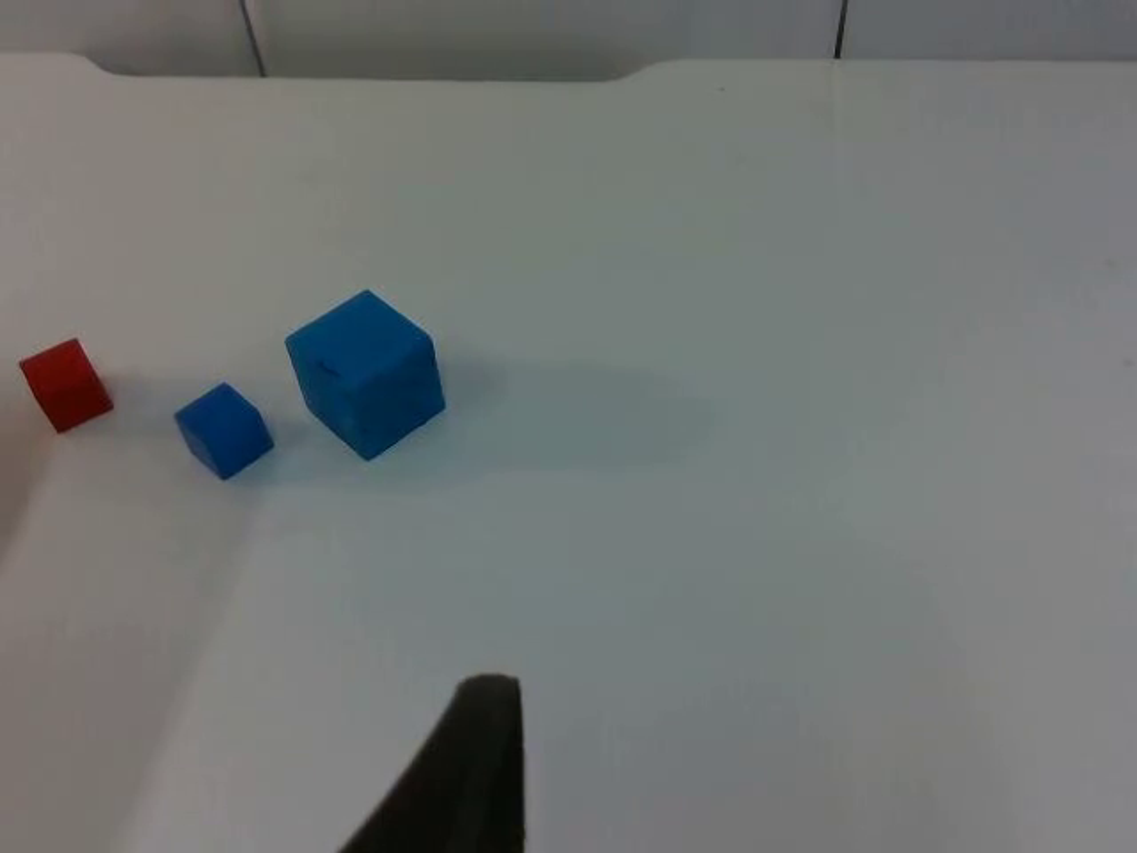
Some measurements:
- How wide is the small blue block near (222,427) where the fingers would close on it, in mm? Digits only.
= 35
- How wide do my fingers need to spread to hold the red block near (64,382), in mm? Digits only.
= 28
